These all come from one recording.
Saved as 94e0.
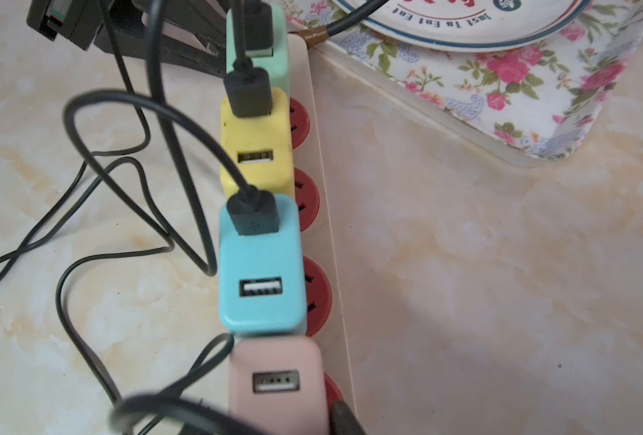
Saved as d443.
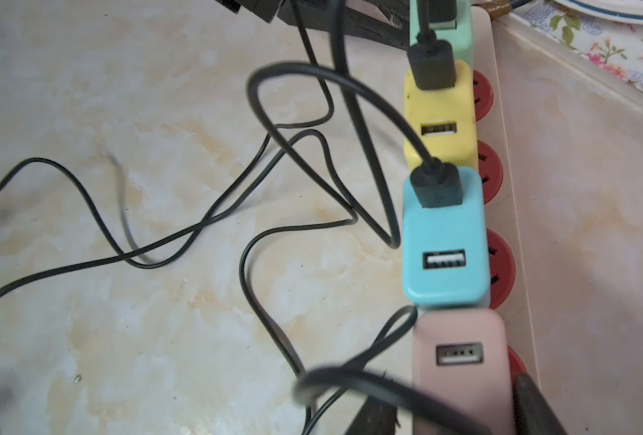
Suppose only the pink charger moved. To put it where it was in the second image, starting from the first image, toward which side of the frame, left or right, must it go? Right
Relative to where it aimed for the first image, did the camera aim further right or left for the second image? Left
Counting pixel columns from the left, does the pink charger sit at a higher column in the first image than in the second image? No
